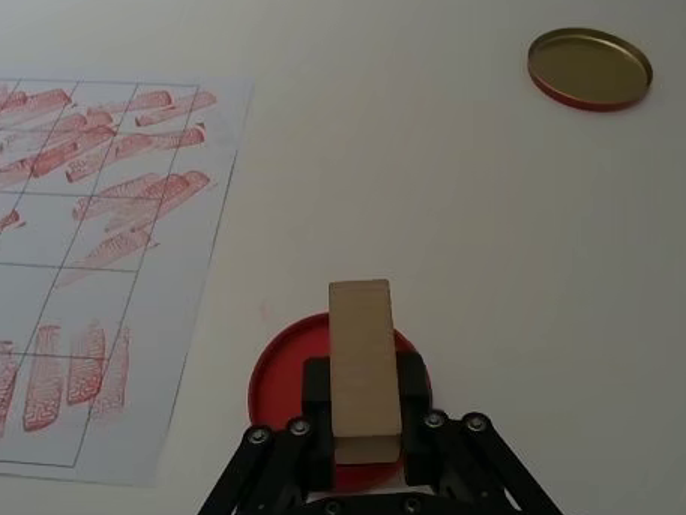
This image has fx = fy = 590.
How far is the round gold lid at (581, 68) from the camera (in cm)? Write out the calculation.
Real span ≈ 6.7 cm
Edge pixels: (527, 59), (652, 80)
Apparent span = √((652 - 527)² + (80 - 59)²) = 127 px
Distance from the camera = focal length · real span / apparent span = 590 · 6.7 / 127 = 31.1 cm
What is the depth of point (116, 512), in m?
0.192
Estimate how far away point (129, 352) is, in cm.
22.7
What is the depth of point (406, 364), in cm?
16.6
